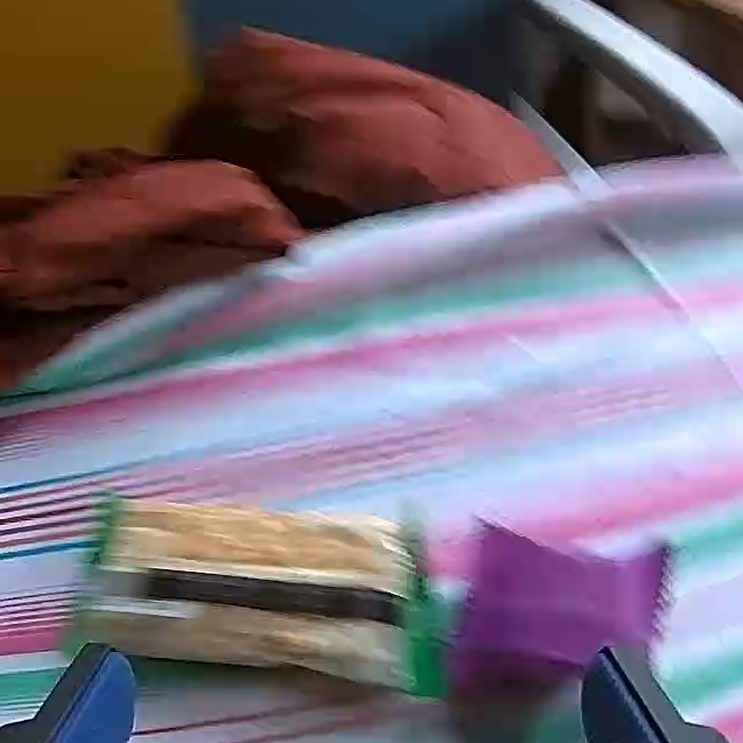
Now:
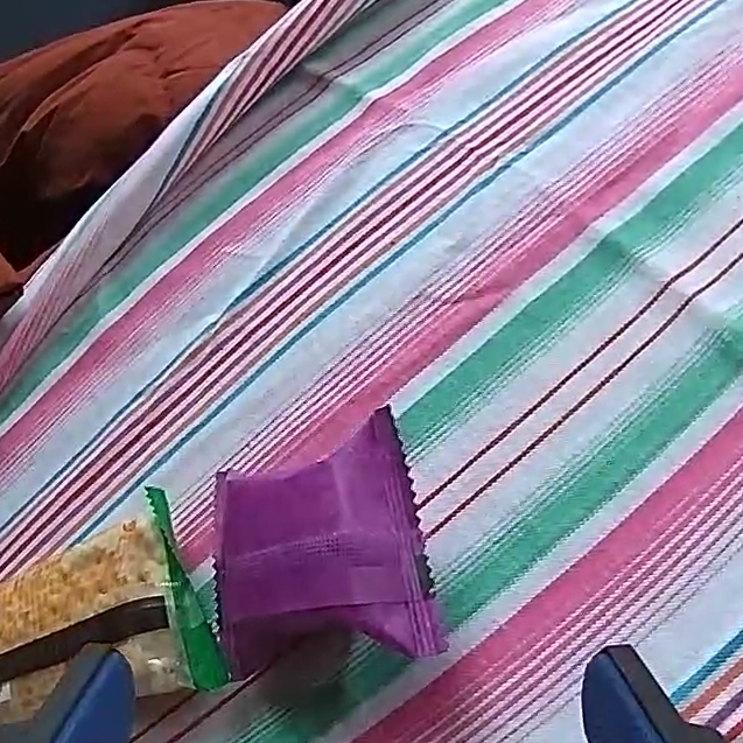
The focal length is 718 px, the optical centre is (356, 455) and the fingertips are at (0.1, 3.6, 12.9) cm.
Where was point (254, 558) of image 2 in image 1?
[516, 602]
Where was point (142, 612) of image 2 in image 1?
[387, 604]
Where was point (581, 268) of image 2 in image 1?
out of view
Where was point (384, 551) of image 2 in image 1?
[633, 643]
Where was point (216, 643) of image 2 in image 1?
[438, 658]
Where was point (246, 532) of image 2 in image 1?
[520, 579]
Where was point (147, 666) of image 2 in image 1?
[366, 653]
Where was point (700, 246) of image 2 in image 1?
out of view
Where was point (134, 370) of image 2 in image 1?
[390, 389]
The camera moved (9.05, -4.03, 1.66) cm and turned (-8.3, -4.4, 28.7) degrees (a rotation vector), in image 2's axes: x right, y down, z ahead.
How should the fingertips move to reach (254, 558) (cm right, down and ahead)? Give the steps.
In image 1: (516, 602)
Lens distortion: small
Corrected for the turn = (516, 602) rotated by (8.3, 4.4, -28.7) degrees = (597, 393)
Disparity in x = 597 − 254 = 343 px
Pixels from centre = 597 − 356 = 241 px
Depth = (focal length × move right − pixels from centre × move ahead) / disparity = (718 × 9.05 − 241 × 1.66) / 343 = (6497.9 − 400.06) / 343 = 6097.84 / 343 = 17.8 cm
Right of the camera = (x − centre x) × depth / focal length = (254 − 356) × 17.8 / 718 = -2.5 cm
Down from the camera = (y − centre y) × depth / focal length = (558 − 455) × 17.8 / 718 = 2.6 cm
Offset = (right, down, depth) − fingertips = (-2.5, 2.6, 17.8) − (0.1, 3.6, 12.9) = (-2.6, -1.0, 4.9) cm
Between the fingers? no
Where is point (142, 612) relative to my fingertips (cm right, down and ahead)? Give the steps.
In image 1: (387, 604)
Lens distortion: small
Corrected for the turn = (387, 604) rotated by (8.3, 4.4, -28.7) degrees = (481, 457)
Disparity in x = 481 − 142 = 339 px
Pixels from centre = 481 − 356 = 125 px
Depth = (focal length × move right − pixels from centre × move ahead) / disparity = (718 × 9.05 − 125 × 1.66) / 339 = (6497.9 − 207.5) / 339 = 6290.4 / 339 = 18.6 cm
Right of the camera ≈ -5.8 cm
Down from the camera ≈ 4.3 cm
Offset = (right, down, depth) − fingertips = (-5.8, 4.3, 18.6) − (0.1, 3.6, 12.9) = (-5.9, 0.7, 5.7) cm
Between the fingers? no
